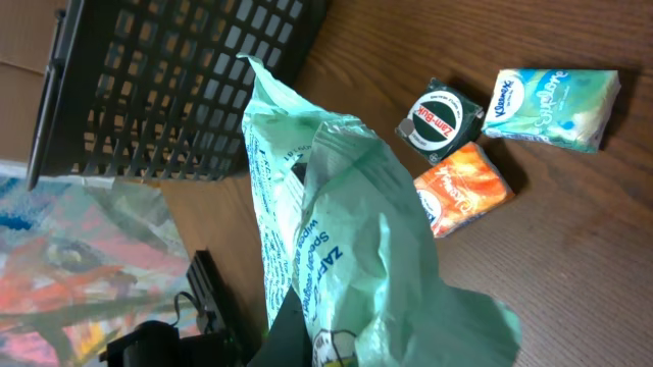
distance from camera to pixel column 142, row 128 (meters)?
0.41 m
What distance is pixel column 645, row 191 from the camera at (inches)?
8 in
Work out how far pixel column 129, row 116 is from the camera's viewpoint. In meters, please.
0.39 m
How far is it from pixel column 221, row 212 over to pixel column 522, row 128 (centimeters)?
50 cm
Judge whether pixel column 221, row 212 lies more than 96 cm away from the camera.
No
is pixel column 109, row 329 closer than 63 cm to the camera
No
